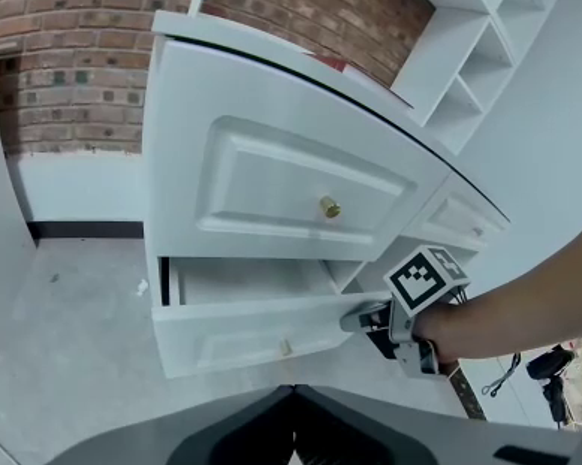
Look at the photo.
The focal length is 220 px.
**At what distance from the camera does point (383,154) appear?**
about 10.1 inches

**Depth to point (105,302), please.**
about 24.7 inches

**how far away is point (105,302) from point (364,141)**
about 34.7 inches

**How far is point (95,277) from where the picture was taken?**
about 26.7 inches

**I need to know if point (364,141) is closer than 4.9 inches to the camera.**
nope

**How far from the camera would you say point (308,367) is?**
about 29.7 inches

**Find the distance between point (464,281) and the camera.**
about 9.0 inches

